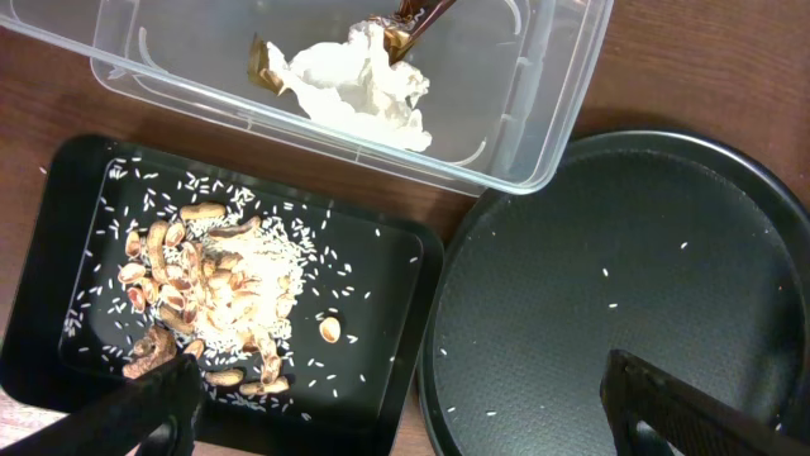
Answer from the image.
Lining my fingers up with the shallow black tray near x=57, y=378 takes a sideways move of 25.8 centimeters to the left.
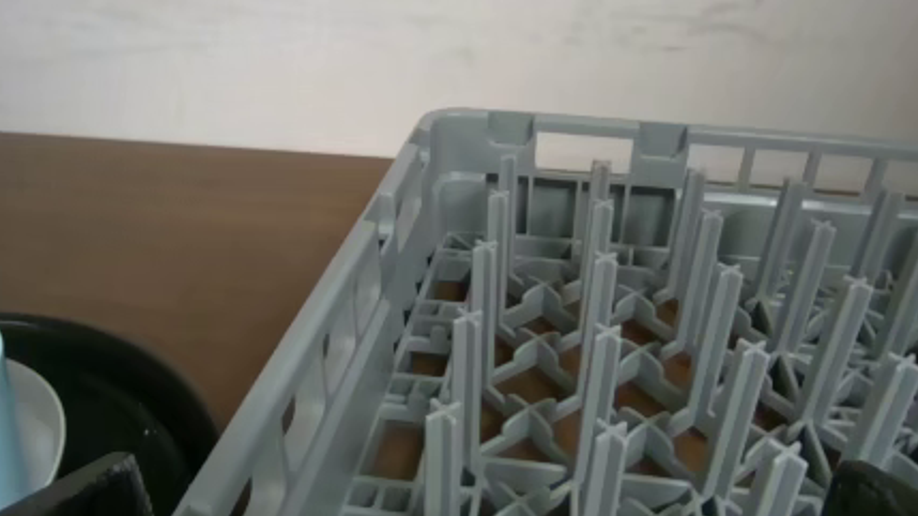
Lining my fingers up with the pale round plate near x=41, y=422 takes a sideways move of 19.6 centimeters to the left.
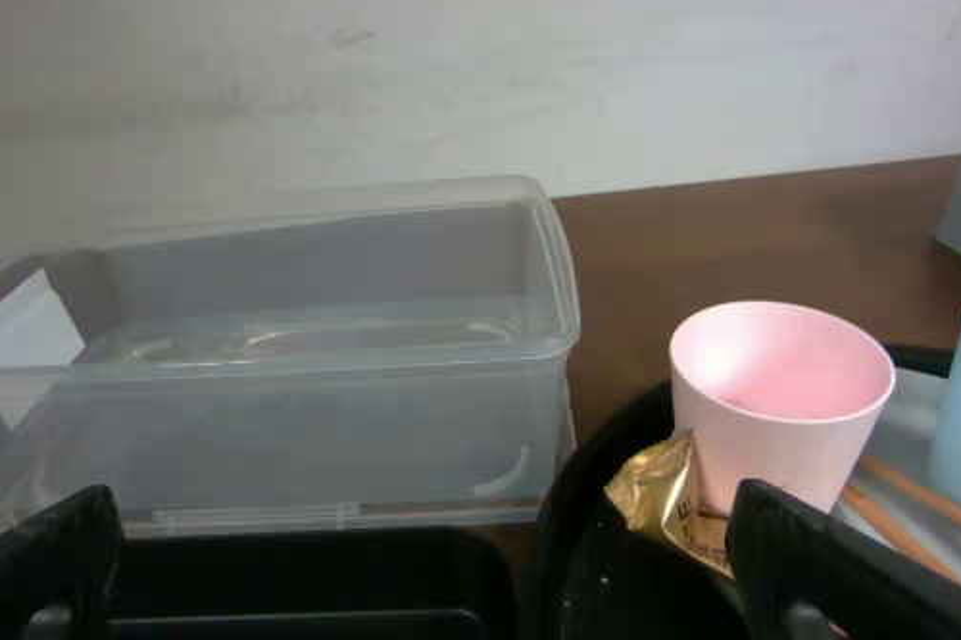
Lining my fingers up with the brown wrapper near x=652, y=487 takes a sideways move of 8.6 centimeters to the right.
